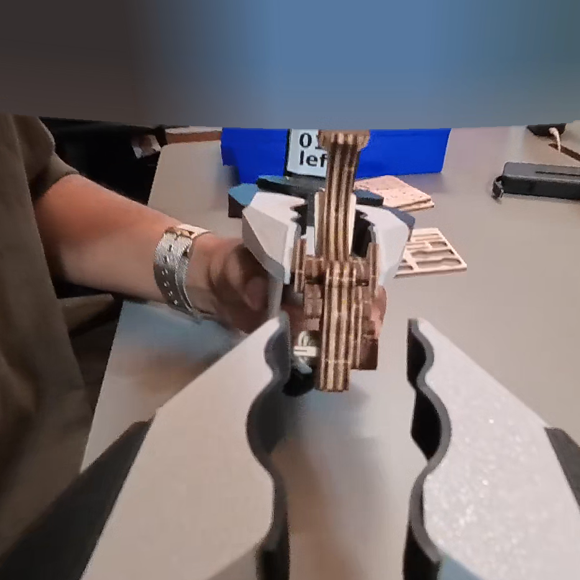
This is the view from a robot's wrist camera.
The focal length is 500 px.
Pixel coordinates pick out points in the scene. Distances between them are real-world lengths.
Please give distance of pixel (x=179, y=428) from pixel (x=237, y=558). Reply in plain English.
The actual distance between pixel (x=179, y=428) and pixel (x=237, y=558) is close to 3.2 cm.
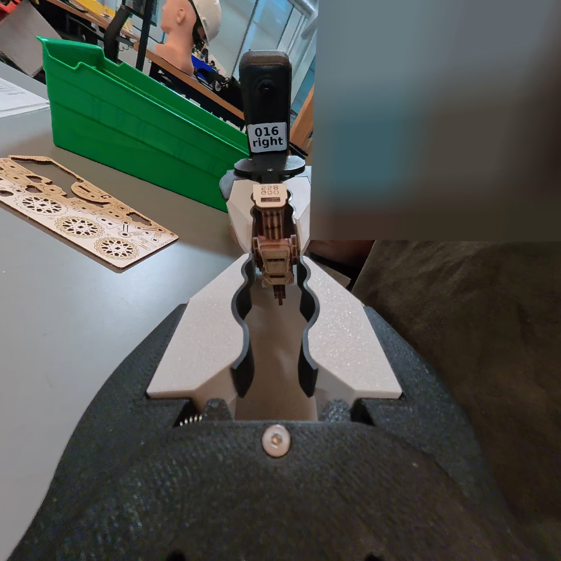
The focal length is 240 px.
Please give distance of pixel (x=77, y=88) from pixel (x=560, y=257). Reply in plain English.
The actual distance between pixel (x=77, y=88) and pixel (x=560, y=257) is close to 45.2 cm.
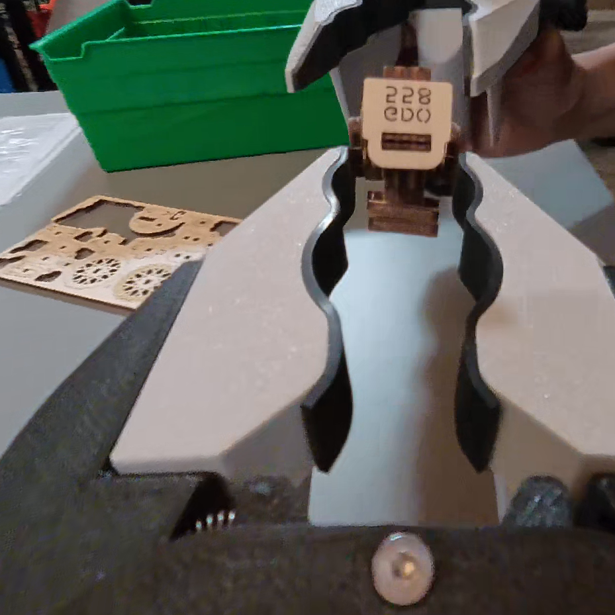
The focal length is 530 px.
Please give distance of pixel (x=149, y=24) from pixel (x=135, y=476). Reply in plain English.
The actual distance between pixel (x=149, y=24) and pixel (x=135, y=476) is close to 58.2 cm.
